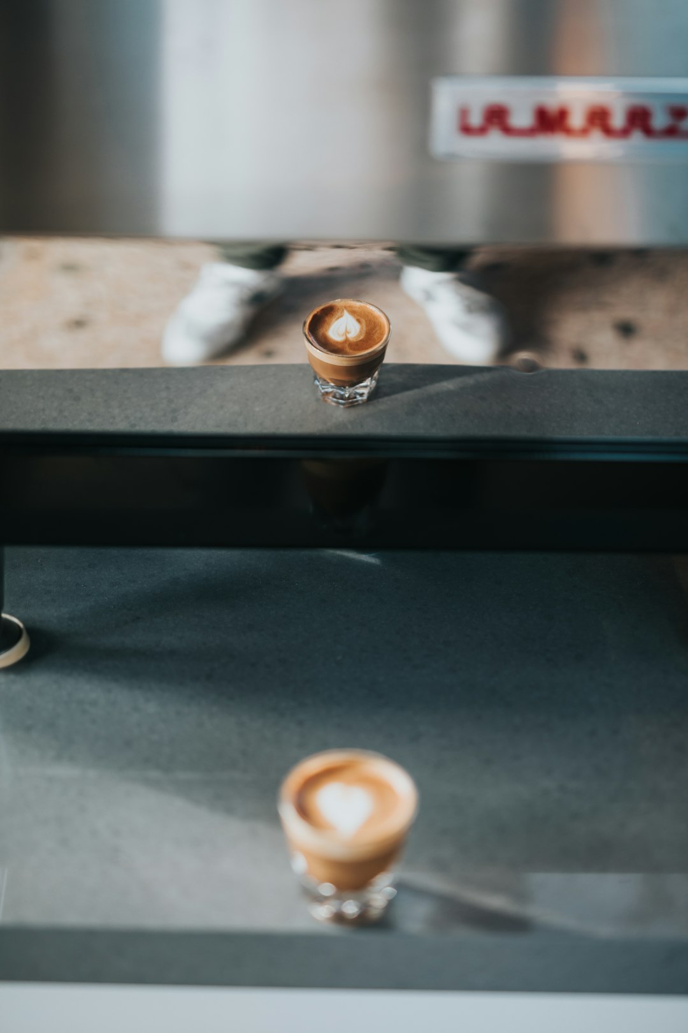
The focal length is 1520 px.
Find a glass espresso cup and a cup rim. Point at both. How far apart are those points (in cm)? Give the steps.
Glass espresso cup: pixel (346, 831), depth: about 77.5 cm
Cup rim: pixel (331, 836), depth: about 76.8 cm
Gap across the image: about 0.7 cm
Depth gap = 77.5 - 76.8 = 0.7 cm
Straight-line distance = sqrt(gap across the image^2 + depth gap^2) = sqrt(0.7^2 + 0.7^2) = 1.0 cm
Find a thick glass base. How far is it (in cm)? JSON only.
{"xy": [349, 900], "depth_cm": 79.5}
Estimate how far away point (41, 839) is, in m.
0.828
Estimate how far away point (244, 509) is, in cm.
81.8
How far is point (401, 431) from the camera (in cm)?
74.2
